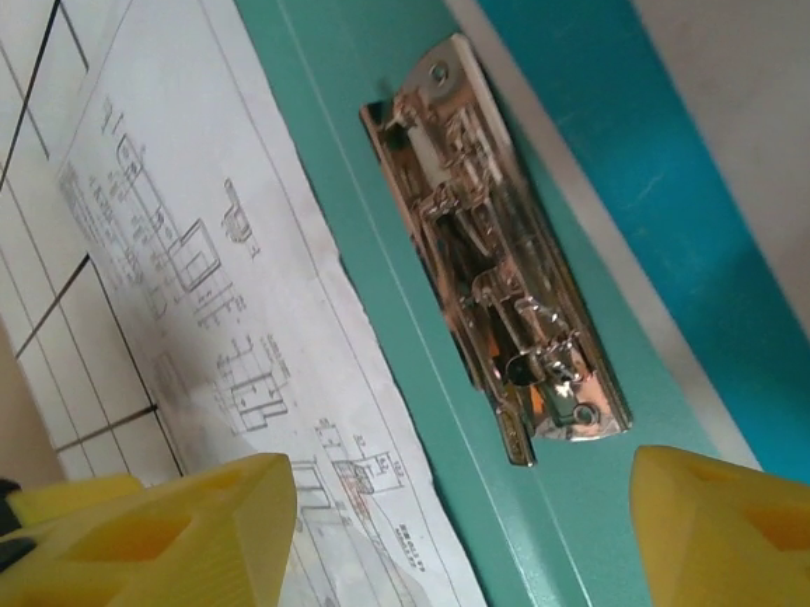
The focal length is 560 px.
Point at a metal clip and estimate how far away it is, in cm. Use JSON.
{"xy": [484, 257], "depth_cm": 13.4}
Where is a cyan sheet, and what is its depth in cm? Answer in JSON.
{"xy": [659, 173], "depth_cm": 10.8}
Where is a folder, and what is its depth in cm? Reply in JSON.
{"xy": [352, 145], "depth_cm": 16.1}
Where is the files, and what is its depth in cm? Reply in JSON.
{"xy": [212, 286], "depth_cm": 23.9}
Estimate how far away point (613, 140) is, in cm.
11.3
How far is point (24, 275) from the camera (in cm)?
44.9
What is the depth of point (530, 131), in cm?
12.4
